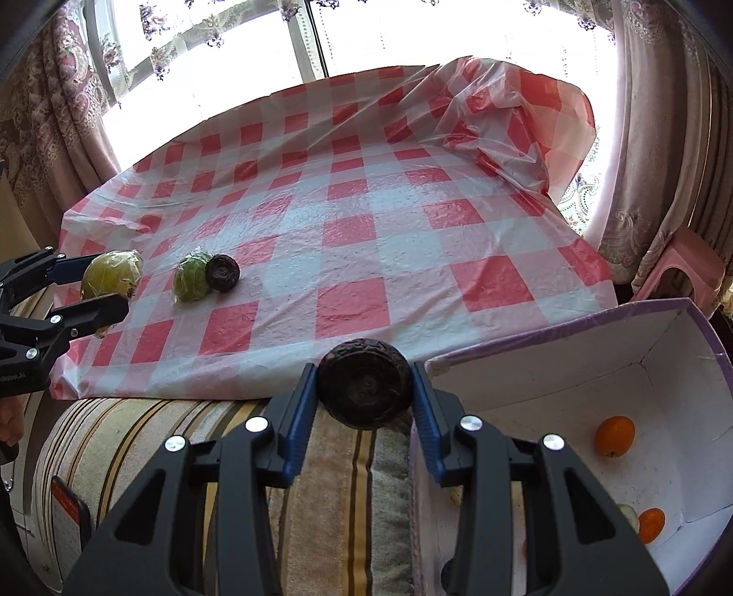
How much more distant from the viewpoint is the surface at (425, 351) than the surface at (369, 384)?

Roughly 7.2 cm

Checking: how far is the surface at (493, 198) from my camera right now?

Roughly 29.5 cm

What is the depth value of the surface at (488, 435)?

Roughly 7.1 cm

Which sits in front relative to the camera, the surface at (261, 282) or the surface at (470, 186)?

The surface at (261, 282)

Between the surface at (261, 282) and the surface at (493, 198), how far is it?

Roughly 27.6 cm

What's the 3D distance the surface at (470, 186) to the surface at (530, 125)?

Roughly 11.9 cm

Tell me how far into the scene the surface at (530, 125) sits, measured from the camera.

Roughly 24.8 cm

